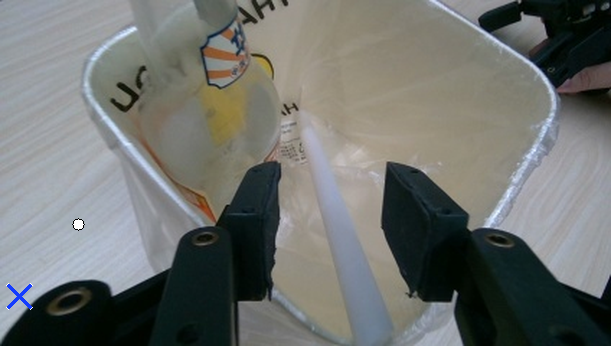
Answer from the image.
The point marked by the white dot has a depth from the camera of 23 cm.
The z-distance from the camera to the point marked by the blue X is 21 cm.
